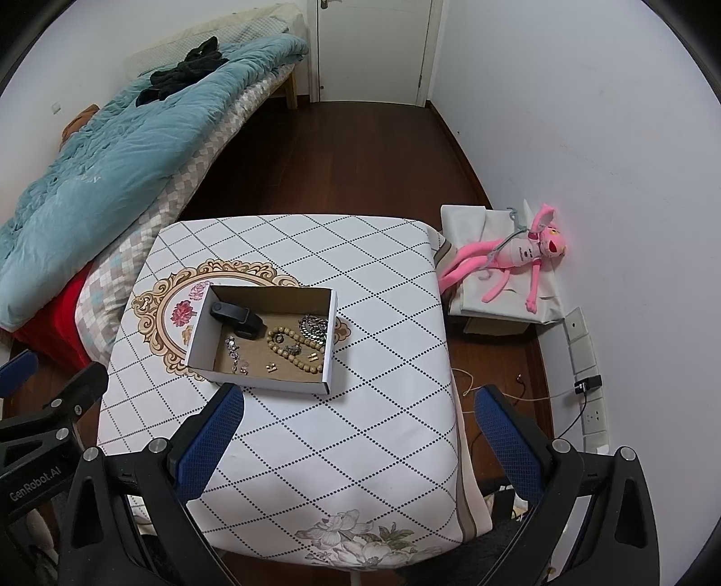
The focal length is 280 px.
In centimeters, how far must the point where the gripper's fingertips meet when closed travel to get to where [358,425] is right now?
23.5

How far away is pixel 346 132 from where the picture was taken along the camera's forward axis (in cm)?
151.1

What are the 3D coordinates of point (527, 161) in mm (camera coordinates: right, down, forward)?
(606, -519, 762)

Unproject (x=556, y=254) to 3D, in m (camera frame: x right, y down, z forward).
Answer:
(0.550, -0.143, 0.619)

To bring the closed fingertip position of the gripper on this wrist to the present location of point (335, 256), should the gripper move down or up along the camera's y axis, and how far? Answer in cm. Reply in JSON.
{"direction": "up", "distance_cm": 12.0}

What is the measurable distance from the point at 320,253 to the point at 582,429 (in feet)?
2.617

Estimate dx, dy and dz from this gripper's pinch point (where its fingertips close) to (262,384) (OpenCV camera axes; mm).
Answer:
(-118, 59, 189)

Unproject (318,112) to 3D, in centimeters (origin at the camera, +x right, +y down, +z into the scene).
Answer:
(-29.6, -143.0, 167.4)

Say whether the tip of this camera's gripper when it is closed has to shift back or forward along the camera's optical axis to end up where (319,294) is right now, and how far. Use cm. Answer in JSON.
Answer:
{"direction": "forward", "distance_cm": 22.5}

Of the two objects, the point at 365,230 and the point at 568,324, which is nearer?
the point at 365,230

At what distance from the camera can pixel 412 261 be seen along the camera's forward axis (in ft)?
1.510

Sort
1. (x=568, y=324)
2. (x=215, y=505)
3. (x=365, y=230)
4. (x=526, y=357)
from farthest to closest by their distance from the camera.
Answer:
(x=526, y=357) > (x=568, y=324) > (x=365, y=230) > (x=215, y=505)

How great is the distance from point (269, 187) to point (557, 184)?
1.208 m

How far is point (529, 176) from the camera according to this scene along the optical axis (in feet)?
2.525

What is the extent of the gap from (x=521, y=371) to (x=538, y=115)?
2.927ft

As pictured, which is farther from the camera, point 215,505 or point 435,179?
point 435,179

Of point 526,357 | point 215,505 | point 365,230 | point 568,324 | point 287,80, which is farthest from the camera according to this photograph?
point 287,80

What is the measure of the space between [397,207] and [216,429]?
3.977 feet

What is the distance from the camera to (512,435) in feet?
0.235

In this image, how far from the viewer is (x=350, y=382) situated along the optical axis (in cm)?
36.1

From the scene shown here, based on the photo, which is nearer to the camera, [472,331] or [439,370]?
[439,370]

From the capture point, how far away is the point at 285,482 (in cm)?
29.2

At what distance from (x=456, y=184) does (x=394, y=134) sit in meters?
0.591

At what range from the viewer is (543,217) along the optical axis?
26.65 inches

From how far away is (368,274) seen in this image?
17.52 inches

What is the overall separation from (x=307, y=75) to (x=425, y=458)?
7.815 feet

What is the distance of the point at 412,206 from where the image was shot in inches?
46.59
